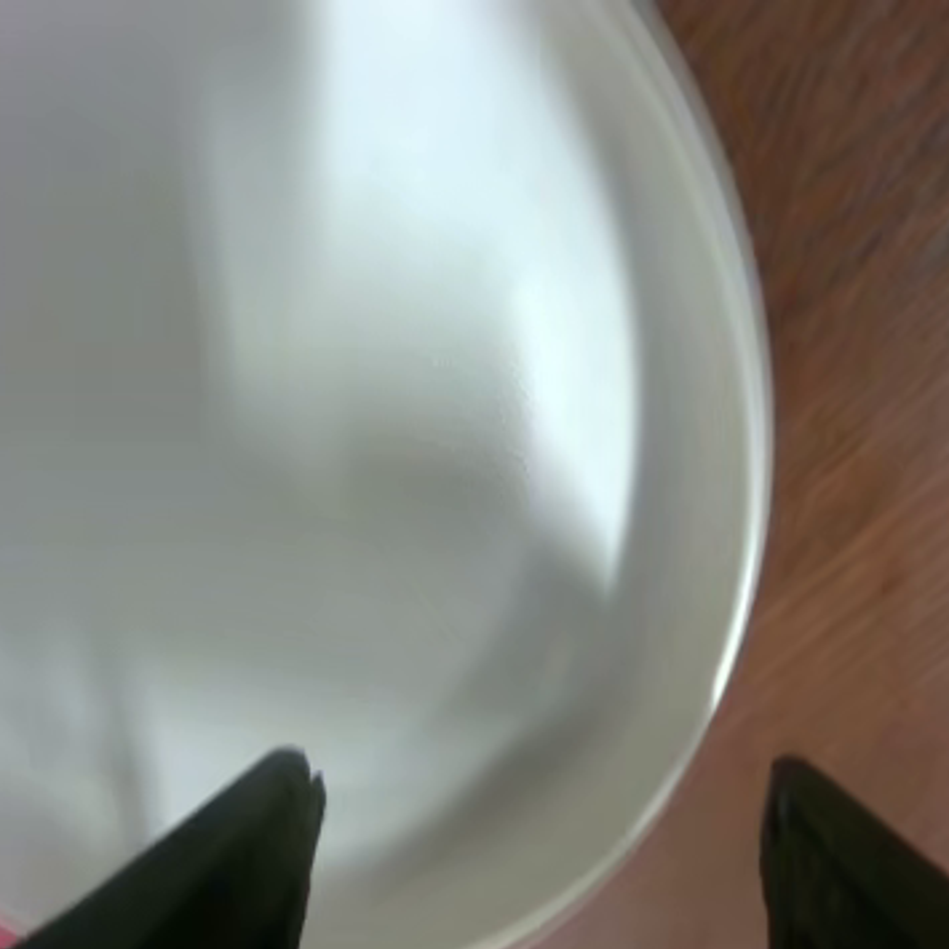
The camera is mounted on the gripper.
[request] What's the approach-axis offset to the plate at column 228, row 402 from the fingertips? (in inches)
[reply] 2.3 in
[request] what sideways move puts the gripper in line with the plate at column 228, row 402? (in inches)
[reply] Left 1.9 in
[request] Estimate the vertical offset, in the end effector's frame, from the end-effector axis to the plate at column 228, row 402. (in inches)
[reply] Up 1.0 in
